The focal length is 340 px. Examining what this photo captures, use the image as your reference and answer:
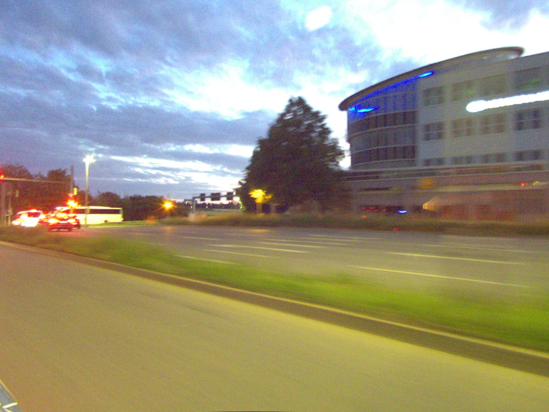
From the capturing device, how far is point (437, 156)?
3673 centimetres

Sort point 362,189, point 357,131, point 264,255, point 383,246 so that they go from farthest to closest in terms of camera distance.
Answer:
point 357,131
point 362,189
point 383,246
point 264,255

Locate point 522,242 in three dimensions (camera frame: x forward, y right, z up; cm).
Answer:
(1467, 1012, -145)

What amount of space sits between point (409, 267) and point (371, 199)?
28.4m

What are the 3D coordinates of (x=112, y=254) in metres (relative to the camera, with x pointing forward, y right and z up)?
(8.67, -4.22, -1.24)

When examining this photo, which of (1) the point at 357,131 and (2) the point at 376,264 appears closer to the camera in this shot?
(2) the point at 376,264

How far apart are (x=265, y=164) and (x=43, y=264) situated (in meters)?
25.2

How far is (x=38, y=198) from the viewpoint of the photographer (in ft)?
249

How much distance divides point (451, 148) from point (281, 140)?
17.7 metres

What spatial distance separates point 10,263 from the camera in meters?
9.08

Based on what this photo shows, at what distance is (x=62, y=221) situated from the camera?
2616 centimetres

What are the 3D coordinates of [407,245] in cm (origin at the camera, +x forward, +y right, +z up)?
(1355, 512, -148)

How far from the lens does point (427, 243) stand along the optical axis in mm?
14144

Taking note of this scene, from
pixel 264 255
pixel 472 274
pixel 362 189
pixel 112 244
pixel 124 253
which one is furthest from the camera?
pixel 362 189

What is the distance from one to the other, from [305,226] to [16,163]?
78679mm

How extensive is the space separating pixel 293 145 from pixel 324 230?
1089 centimetres

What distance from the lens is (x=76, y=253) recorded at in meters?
9.78

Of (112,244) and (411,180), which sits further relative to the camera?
(411,180)

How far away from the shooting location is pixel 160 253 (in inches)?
326

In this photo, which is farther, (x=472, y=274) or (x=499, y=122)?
(x=499, y=122)

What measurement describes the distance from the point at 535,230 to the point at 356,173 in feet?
75.7

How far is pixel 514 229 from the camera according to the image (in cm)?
1759

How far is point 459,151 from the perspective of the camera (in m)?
35.6
